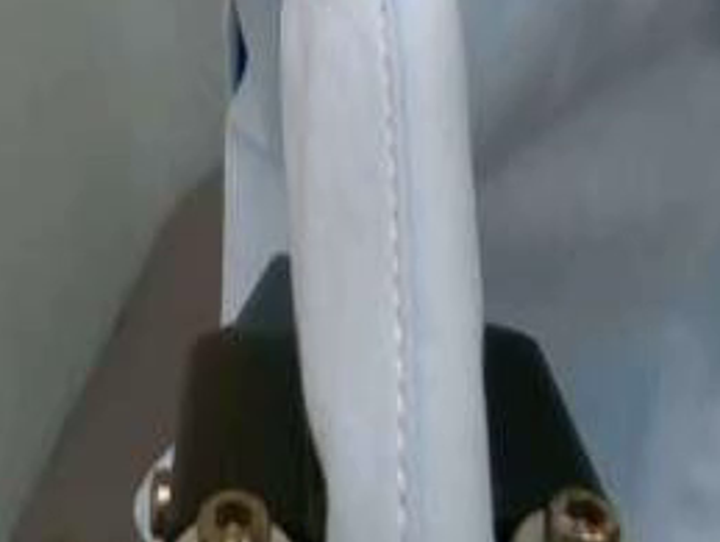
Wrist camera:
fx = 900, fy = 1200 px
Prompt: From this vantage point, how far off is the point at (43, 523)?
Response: about 62.4 centimeters

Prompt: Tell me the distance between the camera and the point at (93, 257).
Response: about 71.3 centimeters

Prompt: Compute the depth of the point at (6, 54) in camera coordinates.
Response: about 61.7 centimeters

